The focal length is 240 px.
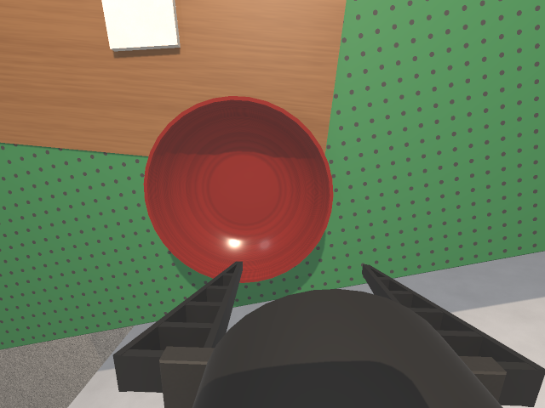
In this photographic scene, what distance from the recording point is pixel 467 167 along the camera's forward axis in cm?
24.1

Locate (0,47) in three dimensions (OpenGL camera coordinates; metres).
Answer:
(-0.257, 0.148, -0.228)

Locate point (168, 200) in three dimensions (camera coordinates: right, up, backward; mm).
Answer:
(-99, 4, -230)

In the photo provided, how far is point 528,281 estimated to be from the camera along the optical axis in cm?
48.1

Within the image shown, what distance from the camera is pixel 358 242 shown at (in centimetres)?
26.3

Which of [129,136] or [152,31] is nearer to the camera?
[152,31]

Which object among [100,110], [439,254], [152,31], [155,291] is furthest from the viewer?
[155,291]

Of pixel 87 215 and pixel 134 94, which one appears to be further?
pixel 87 215

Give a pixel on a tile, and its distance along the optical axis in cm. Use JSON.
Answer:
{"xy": [141, 24], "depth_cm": 21.4}

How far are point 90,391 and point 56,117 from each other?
51.8cm

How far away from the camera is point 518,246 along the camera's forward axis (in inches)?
10.14

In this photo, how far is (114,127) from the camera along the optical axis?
0.793 feet

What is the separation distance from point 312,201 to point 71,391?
2.13m

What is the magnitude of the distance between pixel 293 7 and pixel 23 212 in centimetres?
35.0

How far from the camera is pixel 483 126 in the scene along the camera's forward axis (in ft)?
0.76

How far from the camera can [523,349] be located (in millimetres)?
358

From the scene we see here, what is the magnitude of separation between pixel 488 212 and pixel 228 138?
275 mm

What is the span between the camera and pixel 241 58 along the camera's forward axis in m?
0.22

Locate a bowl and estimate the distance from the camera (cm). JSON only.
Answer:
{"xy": [238, 188], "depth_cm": 24.8}
